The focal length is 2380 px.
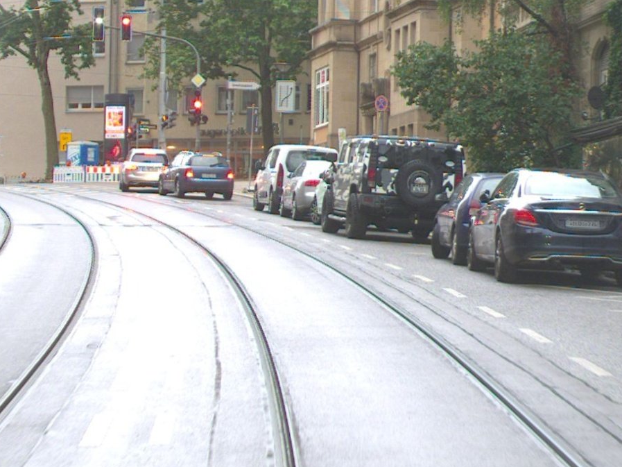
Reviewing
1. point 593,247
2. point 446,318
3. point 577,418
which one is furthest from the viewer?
point 593,247

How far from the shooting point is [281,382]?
55.2 ft

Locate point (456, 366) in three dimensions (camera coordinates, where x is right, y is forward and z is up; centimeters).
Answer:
(110, 1796, -99)

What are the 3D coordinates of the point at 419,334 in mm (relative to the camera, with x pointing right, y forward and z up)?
(952, 20792, -875)

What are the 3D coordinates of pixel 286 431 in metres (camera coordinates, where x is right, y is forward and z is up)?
(-0.14, 13.96, -1.15)

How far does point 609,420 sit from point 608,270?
51.3 ft

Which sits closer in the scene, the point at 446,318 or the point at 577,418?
the point at 577,418

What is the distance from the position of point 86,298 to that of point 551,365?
8.91 meters

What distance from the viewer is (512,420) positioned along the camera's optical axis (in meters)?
14.3

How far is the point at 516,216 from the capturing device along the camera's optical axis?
29.2 m

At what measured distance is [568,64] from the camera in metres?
51.3

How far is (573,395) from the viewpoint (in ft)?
51.6

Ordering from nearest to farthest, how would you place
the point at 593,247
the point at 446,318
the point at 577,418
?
the point at 577,418 < the point at 446,318 < the point at 593,247

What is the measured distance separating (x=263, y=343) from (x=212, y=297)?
588cm

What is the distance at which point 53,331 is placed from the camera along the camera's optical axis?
21689 mm

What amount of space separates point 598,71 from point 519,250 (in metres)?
24.0

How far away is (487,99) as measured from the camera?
165 ft

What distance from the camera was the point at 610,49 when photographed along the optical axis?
55.9m

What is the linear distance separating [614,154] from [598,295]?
25088mm

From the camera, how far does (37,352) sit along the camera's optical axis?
19266 mm

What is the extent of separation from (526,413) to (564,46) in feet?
121

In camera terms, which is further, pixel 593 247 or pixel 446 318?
pixel 593 247
